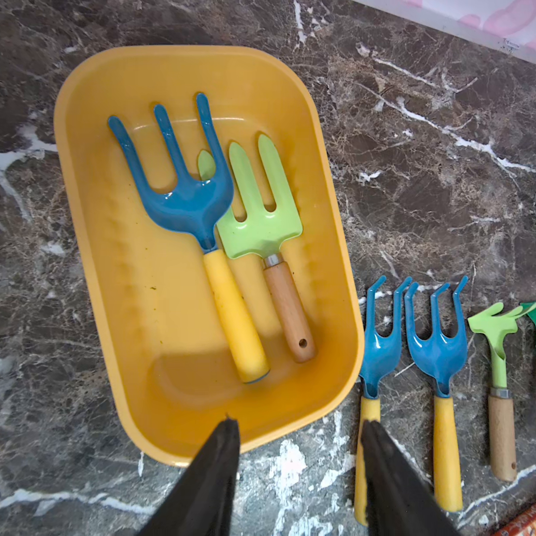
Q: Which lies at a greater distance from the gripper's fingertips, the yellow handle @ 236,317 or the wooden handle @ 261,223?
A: the wooden handle
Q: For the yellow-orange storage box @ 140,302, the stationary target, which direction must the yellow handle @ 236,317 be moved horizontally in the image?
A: left
